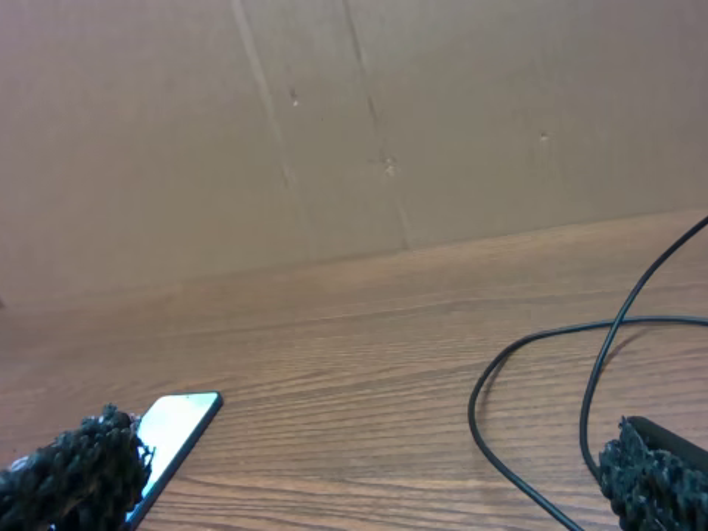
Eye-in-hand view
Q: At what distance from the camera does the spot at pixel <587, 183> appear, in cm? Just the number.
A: 54.4
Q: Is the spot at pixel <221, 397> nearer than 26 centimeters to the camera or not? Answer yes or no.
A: no
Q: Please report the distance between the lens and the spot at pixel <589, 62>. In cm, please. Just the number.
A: 49.2
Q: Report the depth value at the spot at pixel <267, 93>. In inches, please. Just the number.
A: 24.6
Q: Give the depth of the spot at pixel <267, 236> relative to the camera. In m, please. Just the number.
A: 0.718
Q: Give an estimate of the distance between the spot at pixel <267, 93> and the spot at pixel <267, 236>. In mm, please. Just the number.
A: 203
